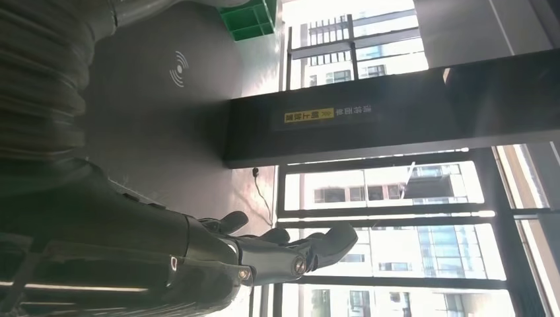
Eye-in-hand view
(1) Next, the distance between pixel (367, 88) and pixel (144, 35).
a) 0.36 m
b) 0.10 m
c) 0.19 m
d) 0.69 m
Solution: a
(2) depth of pixel (368, 130)
a) 0.48 m
b) 0.96 m
Solution: a
(3) Can you tell if pixel (144, 35) is closer to the camera than pixel (115, 65)?
a) Yes
b) No
Solution: b
